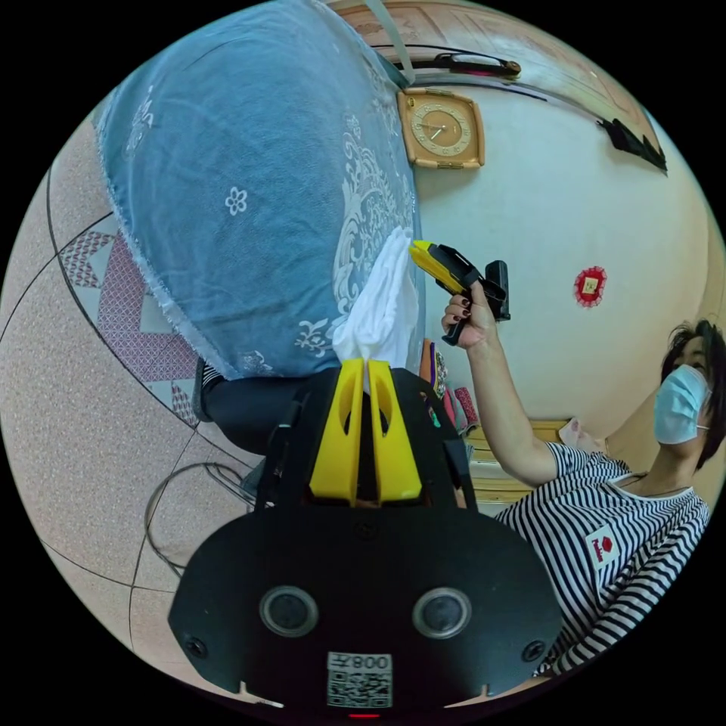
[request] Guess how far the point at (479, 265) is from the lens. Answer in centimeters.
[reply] approx. 108.1cm
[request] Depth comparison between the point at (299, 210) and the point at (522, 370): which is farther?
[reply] the point at (522, 370)
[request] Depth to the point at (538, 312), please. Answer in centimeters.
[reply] approx. 115.6cm
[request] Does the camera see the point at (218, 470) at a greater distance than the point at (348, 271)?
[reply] yes
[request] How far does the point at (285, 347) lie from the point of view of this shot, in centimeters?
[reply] approx. 27.1cm
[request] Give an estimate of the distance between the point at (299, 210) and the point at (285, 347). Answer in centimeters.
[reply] approx. 17.0cm
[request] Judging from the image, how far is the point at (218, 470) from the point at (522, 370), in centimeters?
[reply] approx. 216.7cm
